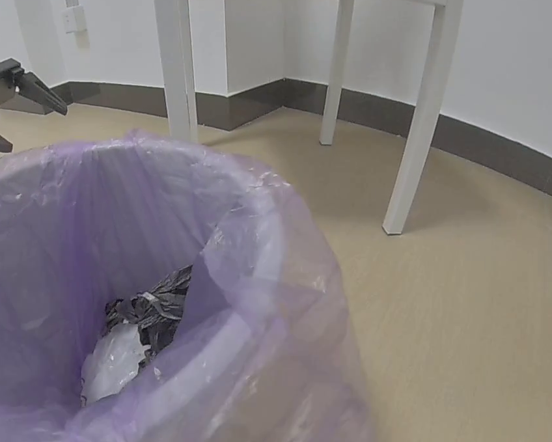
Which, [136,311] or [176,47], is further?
[176,47]

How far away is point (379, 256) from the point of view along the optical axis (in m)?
0.519

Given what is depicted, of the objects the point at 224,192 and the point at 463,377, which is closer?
the point at 224,192

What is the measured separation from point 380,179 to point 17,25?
131.4 cm

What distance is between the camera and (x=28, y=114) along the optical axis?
1.188 m

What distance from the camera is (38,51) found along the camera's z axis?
3.414ft

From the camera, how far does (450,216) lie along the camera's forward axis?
641 mm

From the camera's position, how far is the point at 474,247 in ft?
1.861

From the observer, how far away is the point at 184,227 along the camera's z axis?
0.760 ft

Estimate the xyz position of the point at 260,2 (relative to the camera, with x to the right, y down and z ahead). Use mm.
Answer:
(-21, -586, 858)

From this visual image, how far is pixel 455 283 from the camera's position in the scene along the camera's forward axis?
486mm

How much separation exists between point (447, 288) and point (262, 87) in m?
0.751

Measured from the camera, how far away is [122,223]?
24.6 cm

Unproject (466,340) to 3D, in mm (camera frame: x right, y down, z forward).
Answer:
(254, 141, 399)

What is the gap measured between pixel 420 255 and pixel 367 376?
0.838ft

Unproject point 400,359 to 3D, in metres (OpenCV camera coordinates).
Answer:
(0.152, 0.155, 0.367)

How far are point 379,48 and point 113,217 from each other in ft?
2.953

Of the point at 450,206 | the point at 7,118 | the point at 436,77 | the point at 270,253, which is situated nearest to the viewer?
the point at 270,253

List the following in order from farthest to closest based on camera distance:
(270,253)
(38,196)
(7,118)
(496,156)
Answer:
(7,118), (496,156), (38,196), (270,253)

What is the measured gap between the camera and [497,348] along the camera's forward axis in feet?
1.281

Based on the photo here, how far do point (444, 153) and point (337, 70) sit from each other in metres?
0.371

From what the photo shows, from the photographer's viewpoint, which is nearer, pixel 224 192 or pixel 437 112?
pixel 224 192

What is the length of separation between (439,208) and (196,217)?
0.579 m
